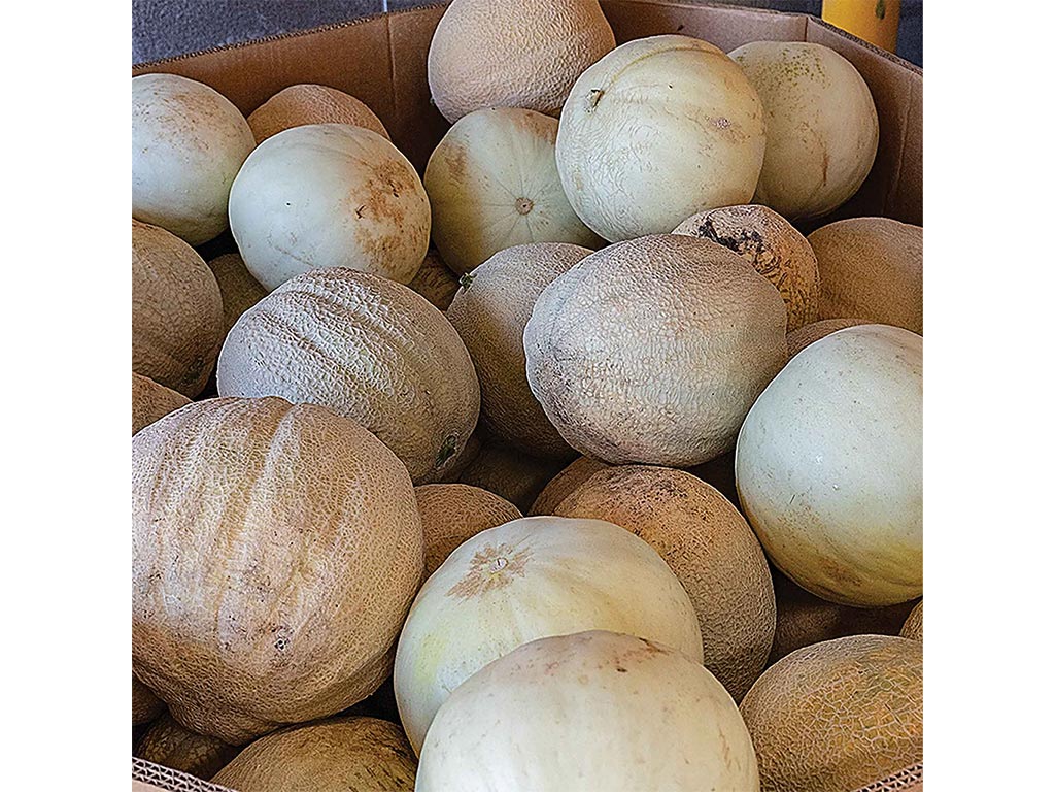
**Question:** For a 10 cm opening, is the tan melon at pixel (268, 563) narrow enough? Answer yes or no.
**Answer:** No.

